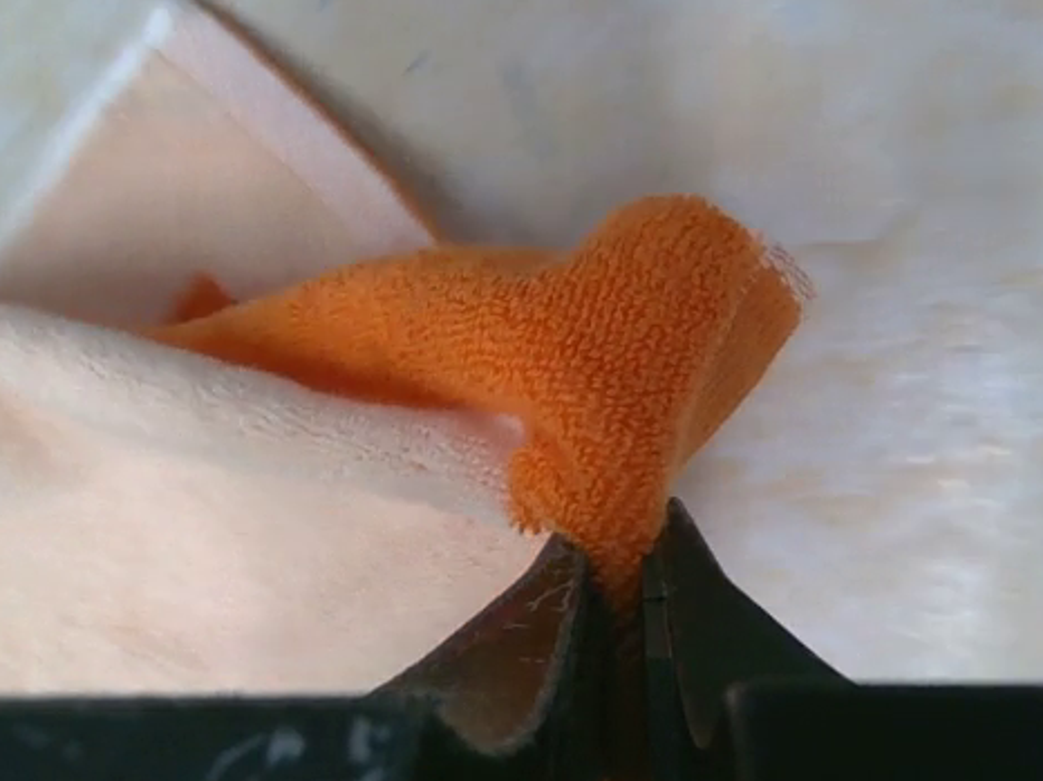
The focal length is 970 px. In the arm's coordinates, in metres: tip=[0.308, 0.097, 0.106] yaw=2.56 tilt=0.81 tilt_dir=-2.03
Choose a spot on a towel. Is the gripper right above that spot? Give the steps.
Towel: pixel (182, 466)
Spot straight below the gripper: (686, 437)
Gap right in the image ≈ -0.102 m
Gap up in the image ≈ -0.003 m
Image right, in the arm's axes = (cos(yaw), sin(yaw)) = (cos(2.56), sin(2.56)) = (-0.836, 0.549)
Image up, in the arm's axes = (-sin(yaw), cos(yaw)) = (-0.549, -0.836)
Move = gap right × image right + gap up × image up = -0.102 × (-0.836, 0.549) + (-0.003) × (-0.549, -0.836) = (0.087, -0.053) m
Goal = tip + move = (0.308, 0.097) + (0.087, -0.053) = (0.395, 0.044) m
Distance to move = √(0.087² + (-0.053)²) = 0.102 m
Lined up (within 0.02 m)? 0.102 ≥ 0.02, so no
